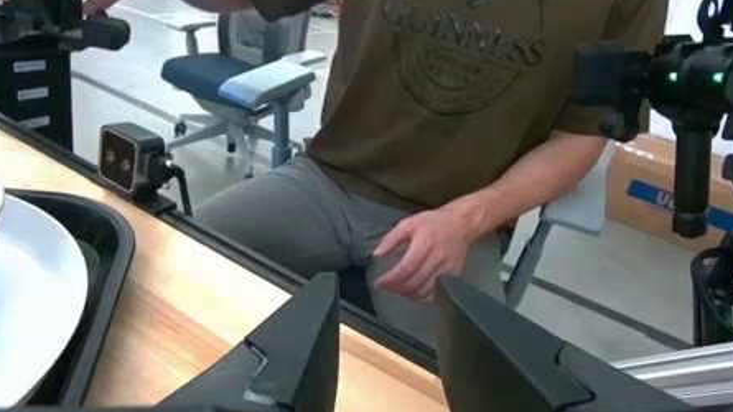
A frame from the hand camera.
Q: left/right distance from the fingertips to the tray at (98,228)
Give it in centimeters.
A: Left by 17.4 cm
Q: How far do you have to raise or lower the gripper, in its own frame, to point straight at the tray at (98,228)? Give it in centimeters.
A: Down by 8.3 cm
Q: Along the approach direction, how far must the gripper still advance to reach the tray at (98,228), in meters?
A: Around 0.235 m
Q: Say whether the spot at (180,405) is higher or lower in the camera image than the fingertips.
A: Lower
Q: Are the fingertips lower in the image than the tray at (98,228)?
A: Yes
